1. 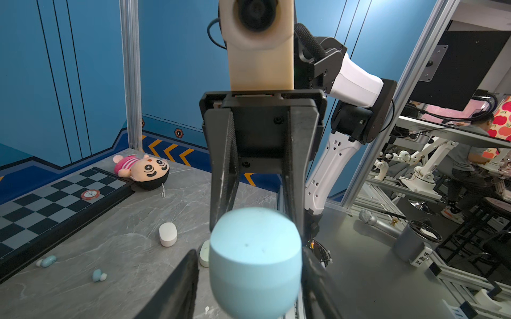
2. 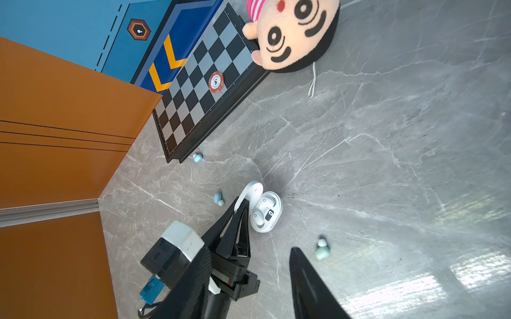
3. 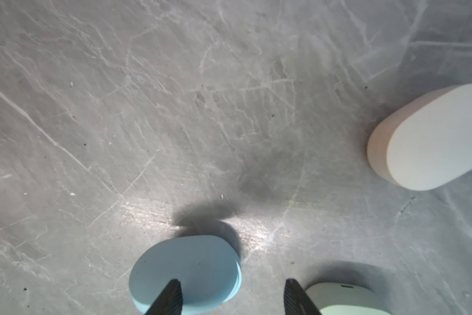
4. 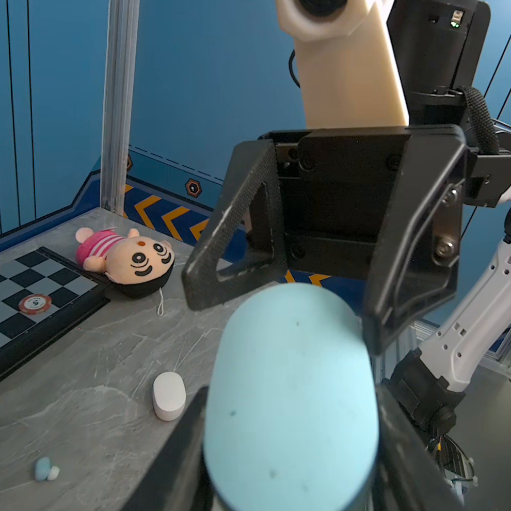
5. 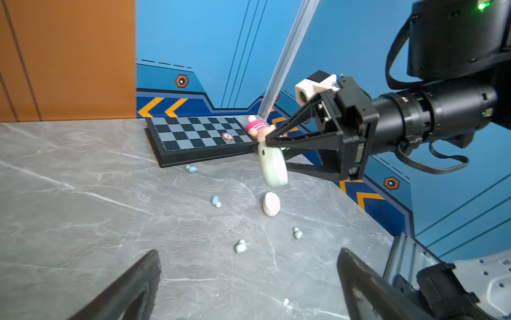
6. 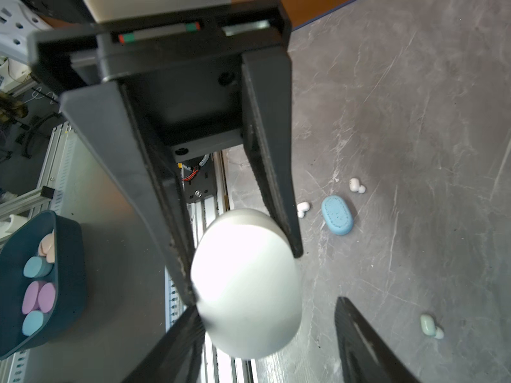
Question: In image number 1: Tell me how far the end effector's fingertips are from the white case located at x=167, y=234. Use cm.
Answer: 43.7 cm

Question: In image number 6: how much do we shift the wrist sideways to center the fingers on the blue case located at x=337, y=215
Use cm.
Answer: right: 10.3 cm

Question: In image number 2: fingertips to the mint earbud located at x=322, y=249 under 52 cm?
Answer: yes

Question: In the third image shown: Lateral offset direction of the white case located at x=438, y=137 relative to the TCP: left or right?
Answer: right

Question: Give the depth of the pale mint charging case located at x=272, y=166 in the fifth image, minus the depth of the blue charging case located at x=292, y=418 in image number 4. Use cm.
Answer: 11.9 cm

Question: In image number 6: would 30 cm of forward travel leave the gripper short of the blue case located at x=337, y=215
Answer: no

